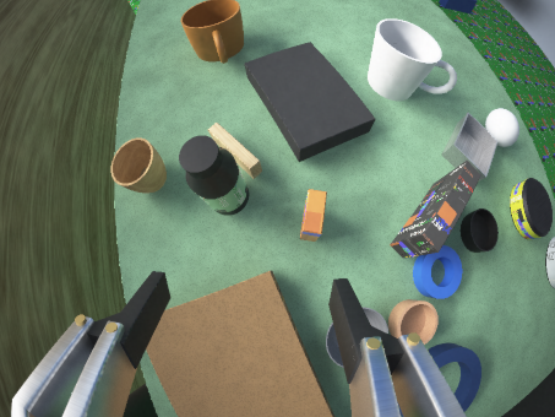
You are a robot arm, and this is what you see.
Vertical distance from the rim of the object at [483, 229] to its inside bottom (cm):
1.6 cm
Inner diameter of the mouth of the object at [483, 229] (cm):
4.8 cm
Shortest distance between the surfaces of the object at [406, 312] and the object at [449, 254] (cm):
0.9 cm
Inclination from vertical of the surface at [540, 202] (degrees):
90 deg
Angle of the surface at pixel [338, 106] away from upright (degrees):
90 deg
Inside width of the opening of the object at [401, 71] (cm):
7.8 cm
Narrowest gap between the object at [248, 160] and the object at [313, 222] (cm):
5.9 cm
